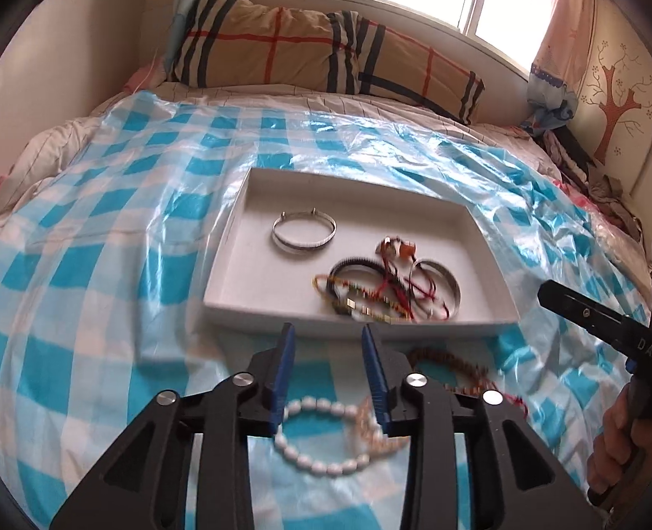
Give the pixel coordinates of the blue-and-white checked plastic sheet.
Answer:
(88, 286)

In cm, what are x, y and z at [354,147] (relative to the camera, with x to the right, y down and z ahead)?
(5.7, -23.7, 48.2)

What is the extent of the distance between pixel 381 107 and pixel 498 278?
0.671m

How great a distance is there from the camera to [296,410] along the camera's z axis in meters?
0.153

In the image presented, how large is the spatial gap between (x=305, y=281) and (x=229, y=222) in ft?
0.286

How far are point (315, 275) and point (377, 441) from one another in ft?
0.496

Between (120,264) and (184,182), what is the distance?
0.159 m

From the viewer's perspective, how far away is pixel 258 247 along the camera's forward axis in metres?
0.246

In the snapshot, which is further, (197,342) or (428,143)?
(428,143)

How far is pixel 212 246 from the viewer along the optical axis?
0.737 ft

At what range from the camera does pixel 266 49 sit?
0.582m

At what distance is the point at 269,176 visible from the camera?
11.09 inches

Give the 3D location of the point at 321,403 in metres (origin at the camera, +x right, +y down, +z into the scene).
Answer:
(-0.003, 0.094, 0.159)

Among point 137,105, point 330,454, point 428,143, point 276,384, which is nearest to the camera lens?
point 276,384

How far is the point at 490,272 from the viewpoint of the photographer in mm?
262

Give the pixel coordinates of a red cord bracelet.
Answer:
(402,295)

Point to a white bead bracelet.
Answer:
(315, 451)

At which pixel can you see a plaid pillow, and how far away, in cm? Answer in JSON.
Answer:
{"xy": [319, 58], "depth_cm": 63.5}

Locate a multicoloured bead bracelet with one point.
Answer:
(362, 302)

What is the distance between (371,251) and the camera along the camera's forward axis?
10.62 inches

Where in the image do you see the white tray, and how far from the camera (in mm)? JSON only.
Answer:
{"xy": [243, 281], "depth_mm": 218}

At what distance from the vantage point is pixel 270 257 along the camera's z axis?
0.792ft

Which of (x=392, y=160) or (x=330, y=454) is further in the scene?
(x=392, y=160)
